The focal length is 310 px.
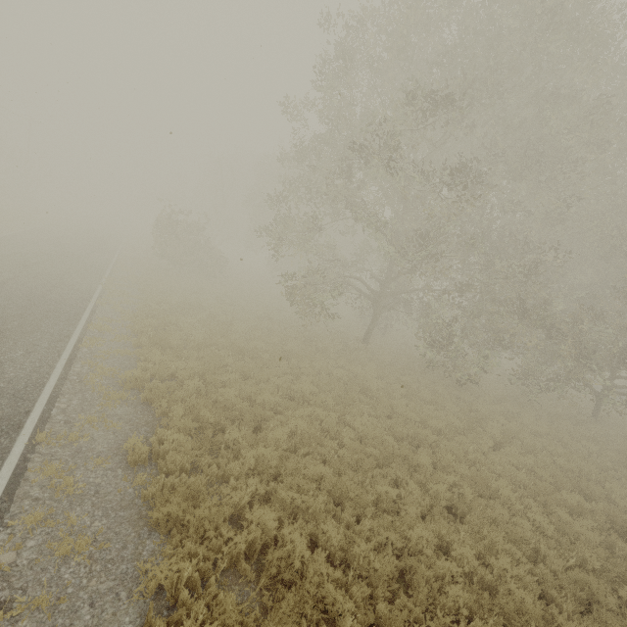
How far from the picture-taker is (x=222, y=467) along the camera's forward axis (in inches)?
276

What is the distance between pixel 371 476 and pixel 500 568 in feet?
10.3

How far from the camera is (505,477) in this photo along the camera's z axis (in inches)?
387

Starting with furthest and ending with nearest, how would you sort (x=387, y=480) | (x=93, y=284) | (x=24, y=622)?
(x=93, y=284), (x=387, y=480), (x=24, y=622)

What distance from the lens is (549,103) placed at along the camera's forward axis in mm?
12305

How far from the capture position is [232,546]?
5.17 m

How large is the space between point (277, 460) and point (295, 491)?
1.09 meters

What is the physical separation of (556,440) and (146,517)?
1600cm

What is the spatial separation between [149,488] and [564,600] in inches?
329

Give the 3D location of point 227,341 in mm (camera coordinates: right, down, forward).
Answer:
(-3815, 1243, 13953)

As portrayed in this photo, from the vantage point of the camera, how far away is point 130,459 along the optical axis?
6.59m

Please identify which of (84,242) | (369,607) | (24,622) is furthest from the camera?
(84,242)

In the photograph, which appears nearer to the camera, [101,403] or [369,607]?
[369,607]

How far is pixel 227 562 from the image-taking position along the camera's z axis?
521 cm

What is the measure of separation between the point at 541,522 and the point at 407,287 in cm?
1504

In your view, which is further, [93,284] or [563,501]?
[93,284]

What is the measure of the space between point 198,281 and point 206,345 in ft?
43.8

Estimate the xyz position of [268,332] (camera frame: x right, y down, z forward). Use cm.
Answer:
(-246, 106, 1733)

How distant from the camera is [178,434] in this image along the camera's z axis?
23.8 feet

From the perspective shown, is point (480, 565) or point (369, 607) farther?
point (480, 565)

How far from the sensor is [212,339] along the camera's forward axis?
13742 mm
